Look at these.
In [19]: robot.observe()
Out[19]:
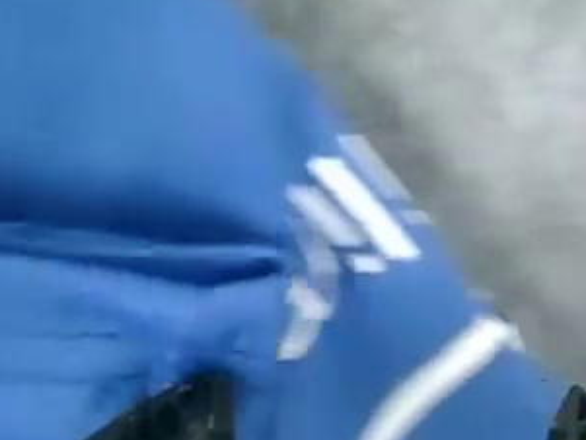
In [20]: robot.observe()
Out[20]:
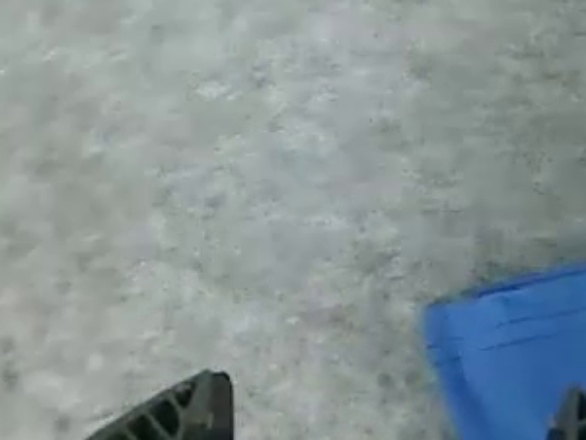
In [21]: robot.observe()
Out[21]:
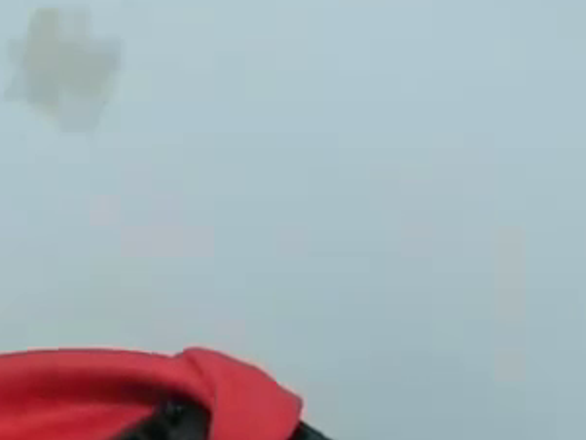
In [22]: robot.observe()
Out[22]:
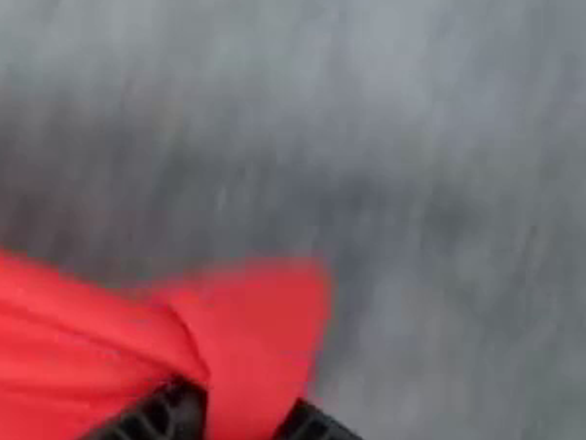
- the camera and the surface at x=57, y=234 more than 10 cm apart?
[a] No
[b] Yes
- [b]
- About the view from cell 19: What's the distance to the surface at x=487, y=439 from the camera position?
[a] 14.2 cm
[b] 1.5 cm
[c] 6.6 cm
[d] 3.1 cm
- [a]
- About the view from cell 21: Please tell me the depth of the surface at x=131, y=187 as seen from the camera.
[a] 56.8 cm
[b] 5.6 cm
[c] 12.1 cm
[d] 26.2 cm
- [a]
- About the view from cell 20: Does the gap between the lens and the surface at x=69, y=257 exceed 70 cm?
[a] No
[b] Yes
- [a]
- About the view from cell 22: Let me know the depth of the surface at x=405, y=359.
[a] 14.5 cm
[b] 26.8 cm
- [b]
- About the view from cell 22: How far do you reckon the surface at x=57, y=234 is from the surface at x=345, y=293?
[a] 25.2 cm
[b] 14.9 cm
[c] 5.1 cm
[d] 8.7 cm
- [d]
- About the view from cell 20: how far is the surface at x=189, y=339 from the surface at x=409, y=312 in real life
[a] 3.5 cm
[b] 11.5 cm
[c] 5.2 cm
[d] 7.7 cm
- [d]
